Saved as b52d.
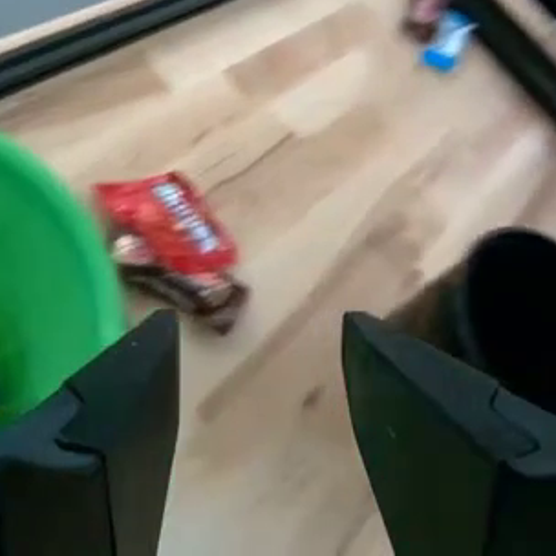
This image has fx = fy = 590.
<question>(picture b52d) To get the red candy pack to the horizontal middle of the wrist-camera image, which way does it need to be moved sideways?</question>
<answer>right</answer>
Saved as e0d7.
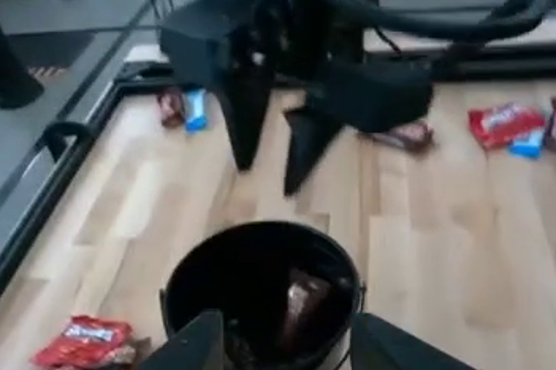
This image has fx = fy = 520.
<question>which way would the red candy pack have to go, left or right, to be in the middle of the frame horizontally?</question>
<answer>left</answer>
